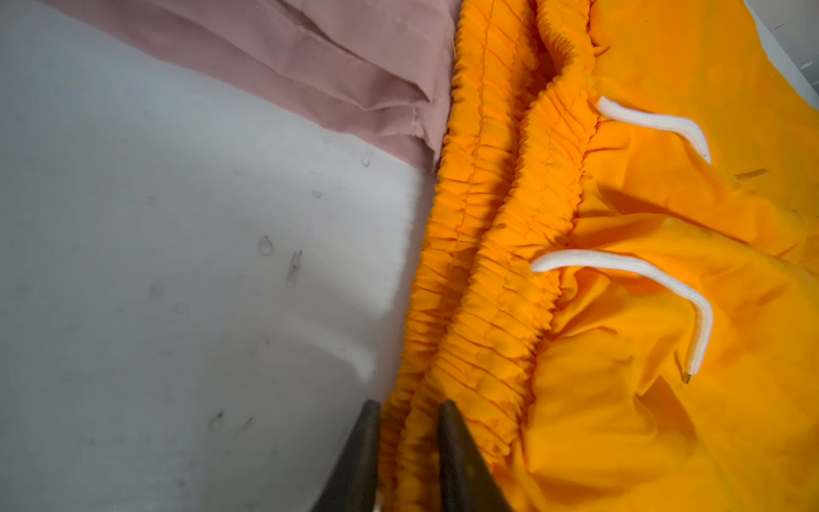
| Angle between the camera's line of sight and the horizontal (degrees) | 64° |
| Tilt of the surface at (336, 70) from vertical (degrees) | 49° |
